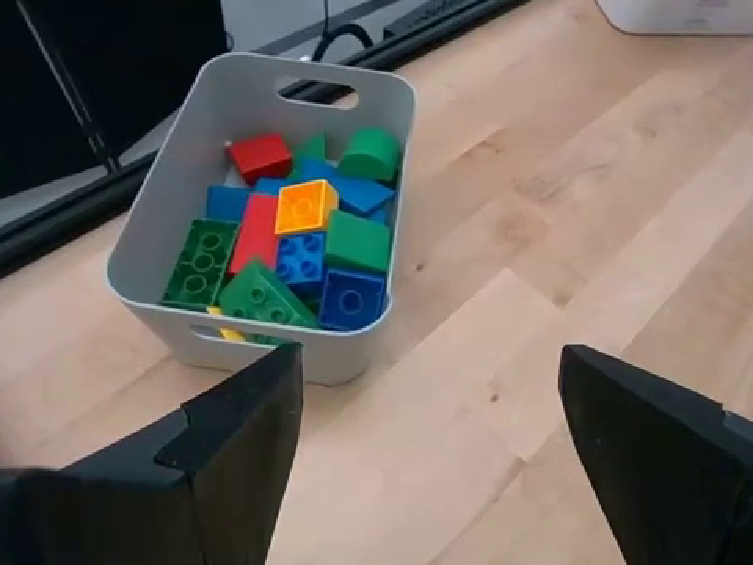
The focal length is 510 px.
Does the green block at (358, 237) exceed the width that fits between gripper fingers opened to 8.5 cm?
No.
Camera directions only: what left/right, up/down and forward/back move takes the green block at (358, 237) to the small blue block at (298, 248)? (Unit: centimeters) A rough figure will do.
4 cm left; 1 cm down; 0 cm forward.
